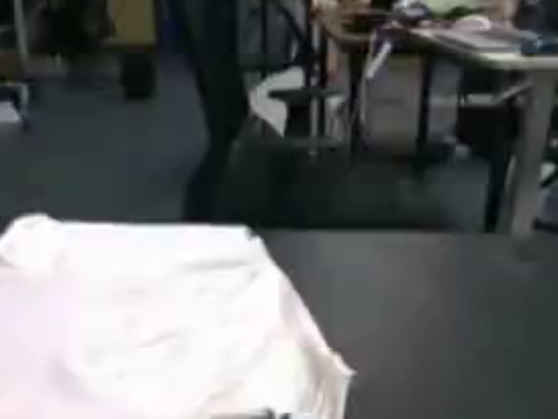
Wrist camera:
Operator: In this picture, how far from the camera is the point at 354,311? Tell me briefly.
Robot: Approximately 42.6 cm.
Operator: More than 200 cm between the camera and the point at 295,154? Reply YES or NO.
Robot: NO
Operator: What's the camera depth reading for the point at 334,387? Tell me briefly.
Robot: Depth: 33.2 cm.
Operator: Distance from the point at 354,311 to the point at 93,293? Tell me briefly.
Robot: approx 17.6 cm
